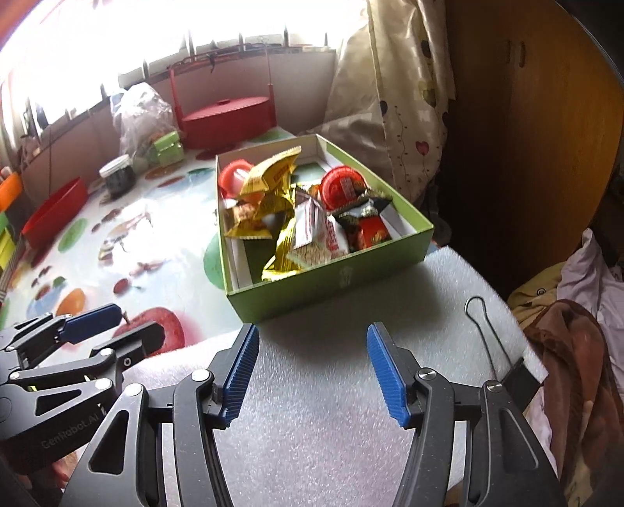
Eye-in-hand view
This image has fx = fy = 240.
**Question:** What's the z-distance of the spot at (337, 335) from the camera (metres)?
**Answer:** About 0.144 m.

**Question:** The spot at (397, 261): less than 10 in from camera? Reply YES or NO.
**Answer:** YES

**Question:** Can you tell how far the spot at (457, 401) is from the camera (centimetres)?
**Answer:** I'd say 6.2 cm.

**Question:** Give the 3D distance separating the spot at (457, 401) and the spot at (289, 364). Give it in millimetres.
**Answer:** They're about 96 mm apart.

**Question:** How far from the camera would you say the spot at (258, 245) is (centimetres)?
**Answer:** 20.3 cm or so.

